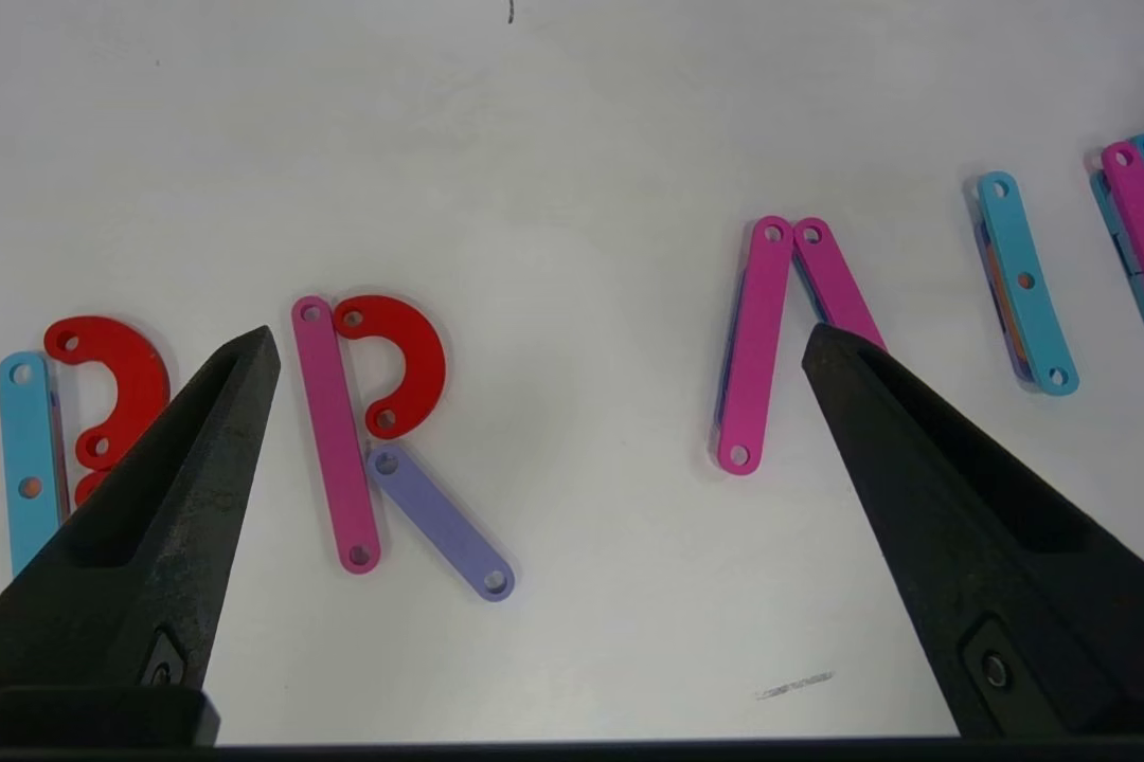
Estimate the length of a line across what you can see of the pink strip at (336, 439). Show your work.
Physical size ≈ 13.1 cm
Endpoints: (308, 296), (363, 572)
Apparent size = √((363 - 308)² + (572 - 296)²) = 281 px
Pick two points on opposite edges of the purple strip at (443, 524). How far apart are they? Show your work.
Physical size ≈ 8.9 cm
Endpoints: (374, 448), (507, 595)
Apparent size = √((507 - 374)² + (595 - 448)²) = 198 px
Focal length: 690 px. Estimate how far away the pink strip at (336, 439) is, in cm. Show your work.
Distance from the camera = focal length · physical size / apparent size = 690 · 13.1 / 281 = 32.2 cm
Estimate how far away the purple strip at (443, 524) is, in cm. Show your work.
Distance from the camera = focal length · physical size / apparent size = 690 · 8.9 / 198 = 31.0 cm
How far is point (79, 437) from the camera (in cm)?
30.2
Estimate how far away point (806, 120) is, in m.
0.376
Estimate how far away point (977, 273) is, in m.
0.359
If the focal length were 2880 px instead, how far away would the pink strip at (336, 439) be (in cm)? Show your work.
Distance from the camera = focal length · physical size / apparent size = 2880 · 13.1 / 281 = 134.3 cm
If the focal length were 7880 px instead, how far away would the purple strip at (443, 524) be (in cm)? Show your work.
Distance from the camera = focal length · physical size / apparent size = 7880 · 8.9 / 198 = 354.2 cm
